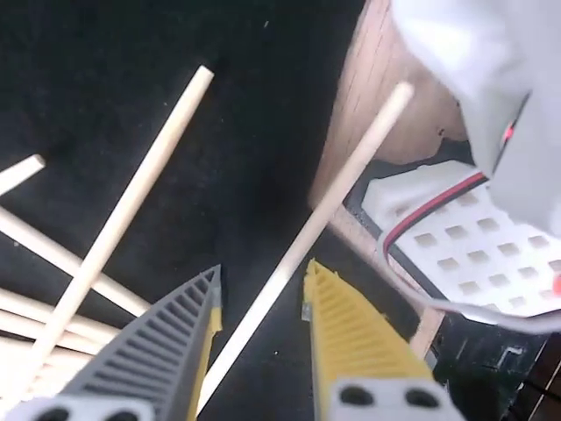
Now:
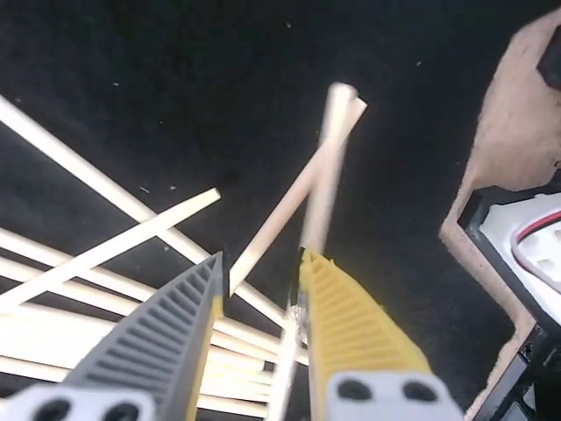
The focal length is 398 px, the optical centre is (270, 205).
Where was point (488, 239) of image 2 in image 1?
[374, 219]
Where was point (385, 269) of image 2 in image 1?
[269, 257]
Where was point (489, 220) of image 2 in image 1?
[370, 197]
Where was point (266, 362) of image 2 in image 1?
hidden
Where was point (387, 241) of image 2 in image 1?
[267, 225]
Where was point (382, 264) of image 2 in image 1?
[266, 251]
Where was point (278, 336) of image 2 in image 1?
hidden
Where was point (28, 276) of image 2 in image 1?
out of view
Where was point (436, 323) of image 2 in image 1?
hidden
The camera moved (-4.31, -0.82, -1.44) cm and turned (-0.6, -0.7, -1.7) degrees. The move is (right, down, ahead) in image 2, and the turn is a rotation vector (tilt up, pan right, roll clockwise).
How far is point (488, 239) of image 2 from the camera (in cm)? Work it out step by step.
Same point in image 1: (374, 219)
Lens distortion: small
With the camera's turn undone = (374, 219) rotated by (0.6, 0.7, 1.7) degrees = (379, 218)
Parallax in x = 379 - 488 = -109 px
Pixels from centre = 379 - 270 = 109 px
Depth = (focal length · move right - pixels from centre · move ahead) / parallax = (398 · (-4.31) - 109 · (-1.44)) / (-109) = (-1715.38 - (-156.96)) / (-109) = -1558.42 / (-109) = 14.3 cm
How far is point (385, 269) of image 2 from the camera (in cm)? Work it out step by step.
Same point in image 1: (269, 257)
Lens distortion: small
With the camera's turn undone = (269, 257) rotated by (0.6, 0.7, 1.7) degrees = (272, 253)
Parallax in x = 272 - 385 = -113 px
Pixels from centre = 272 - 270 = 2 px
Depth = (focal length · move right - pixels from centre · move ahead) / parallax = (398 · (-4.31) - 2 · (-1.44)) / (-113) = (-1715.38 - (-2.88)) / (-113) = -1712.5 / (-113) = 15.2 cm
